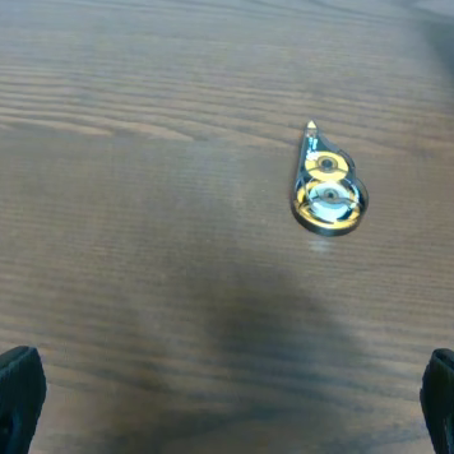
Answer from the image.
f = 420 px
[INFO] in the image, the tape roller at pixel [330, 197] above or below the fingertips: above
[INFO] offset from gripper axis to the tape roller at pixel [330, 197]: 6.3cm to the right, 2.6cm down
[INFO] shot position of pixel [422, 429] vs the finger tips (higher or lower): lower
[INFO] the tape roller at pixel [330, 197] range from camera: 25.8cm
